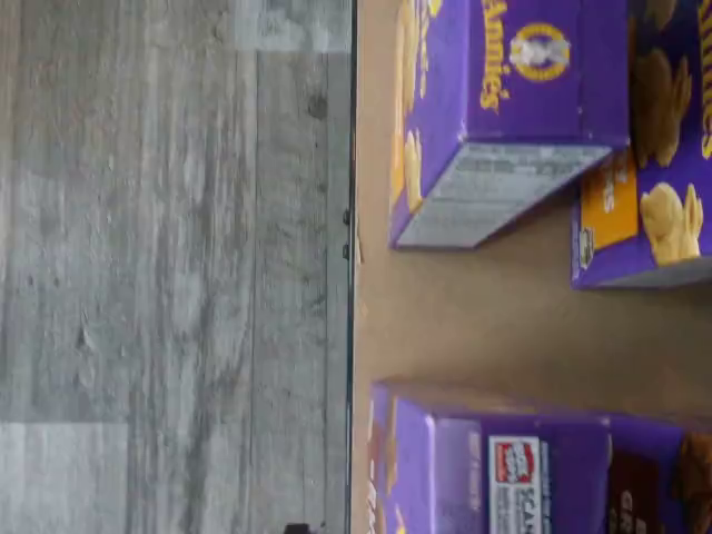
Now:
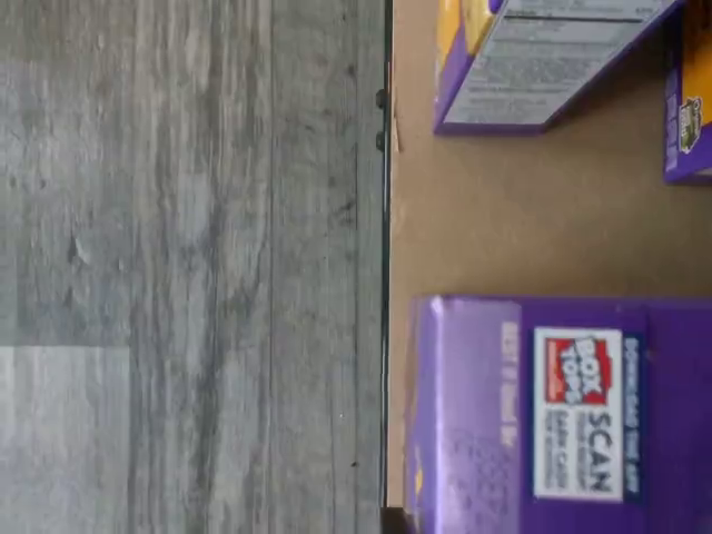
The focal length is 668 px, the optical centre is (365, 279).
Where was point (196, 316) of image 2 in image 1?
[187, 395]
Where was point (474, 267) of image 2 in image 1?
[422, 356]
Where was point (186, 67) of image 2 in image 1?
[183, 184]
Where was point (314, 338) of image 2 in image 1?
[289, 413]
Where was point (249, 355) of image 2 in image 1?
[233, 428]
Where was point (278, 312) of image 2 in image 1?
[258, 390]
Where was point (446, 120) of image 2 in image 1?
[399, 242]
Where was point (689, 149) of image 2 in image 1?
[586, 266]
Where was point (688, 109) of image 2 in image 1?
[585, 235]
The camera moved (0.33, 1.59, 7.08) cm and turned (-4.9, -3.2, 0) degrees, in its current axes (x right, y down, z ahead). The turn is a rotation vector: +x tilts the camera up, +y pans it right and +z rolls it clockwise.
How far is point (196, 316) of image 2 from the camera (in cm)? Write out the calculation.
Match in image 1: (187, 395)
Lens distortion: small
Without the rotation = (187, 395) rotated by (4.9, 3.2, 0) degrees = (228, 336)
Disparity in x = 228 - 196 = 32 px
Pixels from centre = 228 - 365 = -137 px
Depth = (focal length × move right - pixels from centre × move ahead) / disparity = (668 × 0.33 - (-137) × 7.08) / 32 = (220.44 - (-969.96)) / 32 = 1190.4 / 32 = 37.2 cm
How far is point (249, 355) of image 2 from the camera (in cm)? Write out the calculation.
Match in image 1: (233, 428)
Lens distortion: small
Without the rotation = (233, 428) rotated by (4.9, 3.2, 0) degrees = (273, 368)
Disparity in x = 273 - 249 = 24 px
Pixels from centre = 273 - 365 = -92 px
Depth = (focal length × move right - pixels from centre × move ahead) / disparity = (668 × 0.33 - (-92) × 7.08) / 24 = (220.44 - (-651.36)) / 24 = 871.8 / 24 = 36.3 cm
